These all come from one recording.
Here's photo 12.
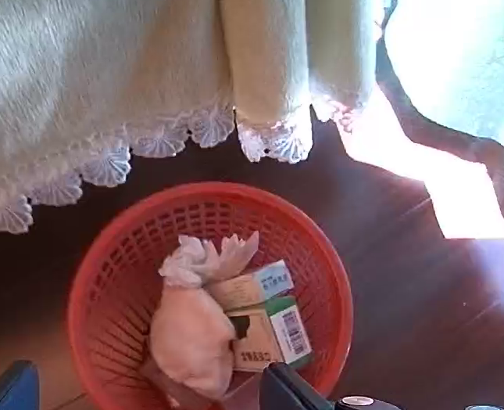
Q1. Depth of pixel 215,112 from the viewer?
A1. 473 mm.

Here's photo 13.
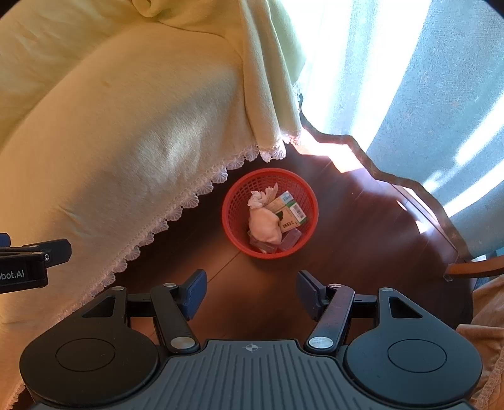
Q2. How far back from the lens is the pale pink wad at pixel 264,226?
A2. 552 mm.

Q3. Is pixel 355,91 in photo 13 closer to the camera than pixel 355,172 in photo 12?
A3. Yes.

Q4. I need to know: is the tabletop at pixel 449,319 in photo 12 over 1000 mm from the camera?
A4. No.

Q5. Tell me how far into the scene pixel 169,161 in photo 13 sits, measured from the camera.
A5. 415 mm.

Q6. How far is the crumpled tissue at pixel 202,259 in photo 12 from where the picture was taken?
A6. 476 mm.

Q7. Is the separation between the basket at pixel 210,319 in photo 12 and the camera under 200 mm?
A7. No.

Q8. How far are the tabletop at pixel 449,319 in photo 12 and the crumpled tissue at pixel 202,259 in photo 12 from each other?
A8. 284 mm.

